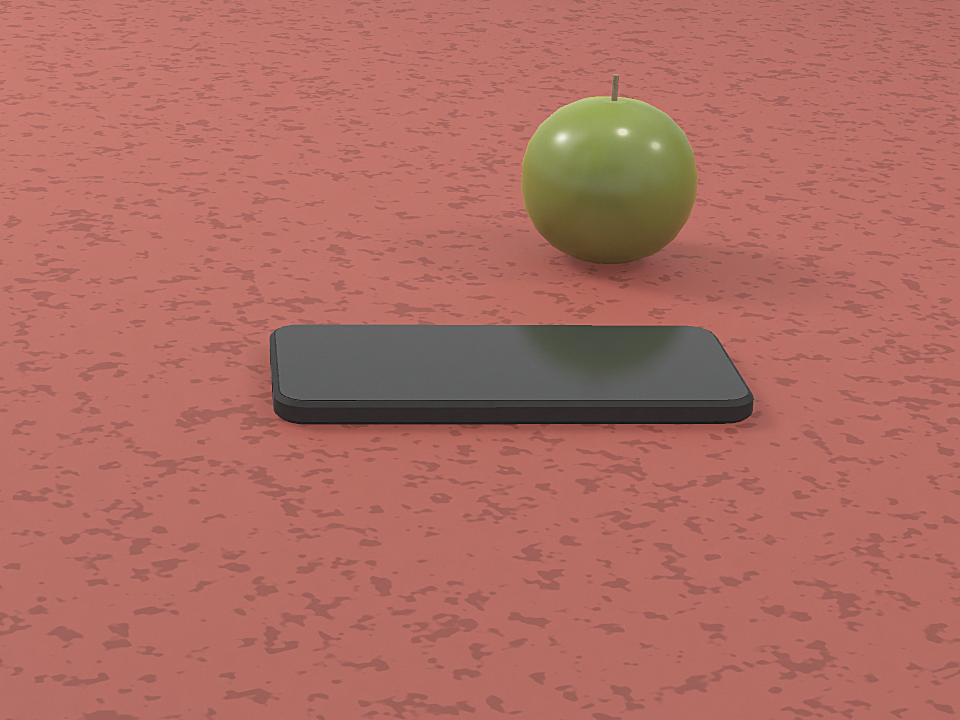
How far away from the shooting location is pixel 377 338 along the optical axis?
30.31 inches

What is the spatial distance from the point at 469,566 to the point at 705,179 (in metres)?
0.42

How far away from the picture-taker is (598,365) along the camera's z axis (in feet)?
2.48

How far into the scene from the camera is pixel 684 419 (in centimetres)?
72.8

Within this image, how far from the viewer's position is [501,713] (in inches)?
21.51

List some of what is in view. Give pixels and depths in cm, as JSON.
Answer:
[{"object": "phone", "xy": [504, 375], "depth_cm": 74.1}]

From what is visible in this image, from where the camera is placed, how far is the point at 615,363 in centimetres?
75.7

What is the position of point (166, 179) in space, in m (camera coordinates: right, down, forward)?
(-0.136, -0.078, 0.973)

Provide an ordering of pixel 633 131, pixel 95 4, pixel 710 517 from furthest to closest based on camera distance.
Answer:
pixel 95 4 → pixel 633 131 → pixel 710 517

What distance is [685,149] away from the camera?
34.14 inches

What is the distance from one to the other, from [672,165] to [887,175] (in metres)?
0.21

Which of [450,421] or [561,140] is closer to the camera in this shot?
[450,421]

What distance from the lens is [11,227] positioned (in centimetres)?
89.8

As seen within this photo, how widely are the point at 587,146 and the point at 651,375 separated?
0.14m

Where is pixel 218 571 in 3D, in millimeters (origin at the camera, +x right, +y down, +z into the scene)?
(-71, 58, 613)

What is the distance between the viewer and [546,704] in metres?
0.55

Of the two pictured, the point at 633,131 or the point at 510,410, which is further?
the point at 633,131

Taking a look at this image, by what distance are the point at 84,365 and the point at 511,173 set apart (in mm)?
302
